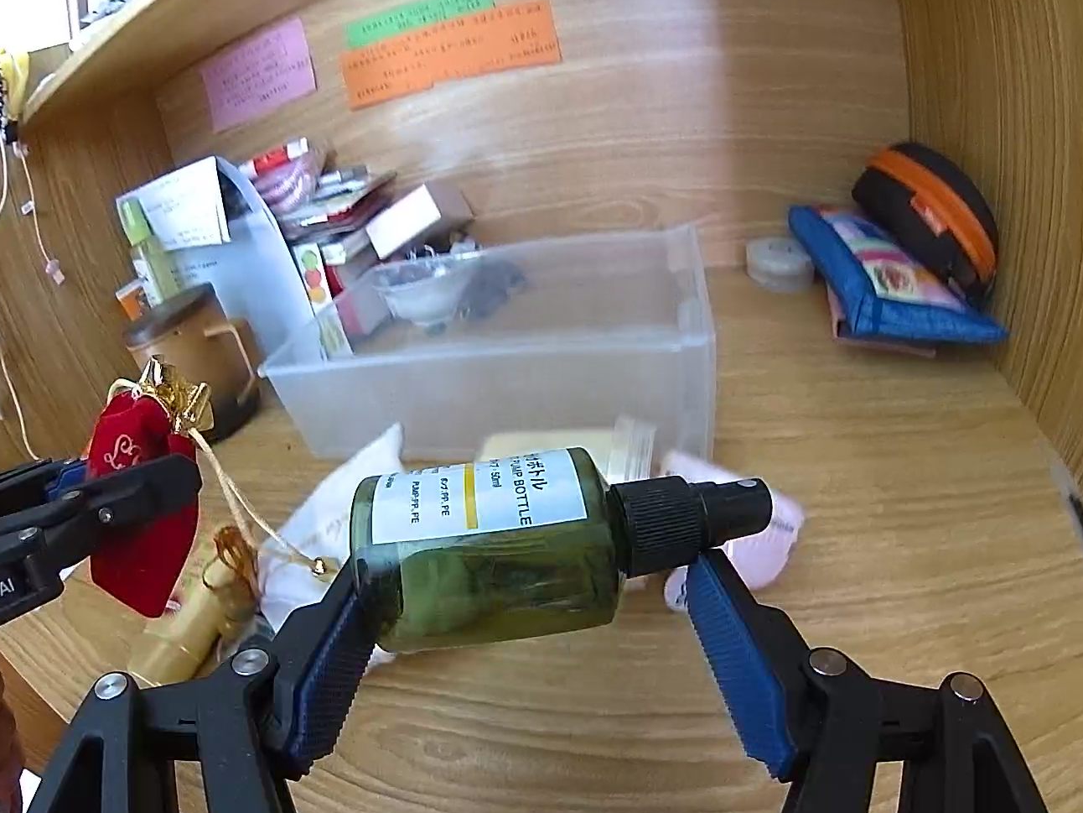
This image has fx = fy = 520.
Width of the green pump bottle located at (508, 546) greater than 1 in? Write 1 for yes and 0 for no.
1

Where along the depth axis is the green pump bottle located at (508, 546), counting from the camera, in inches? Round it.
Approx. 4 in.

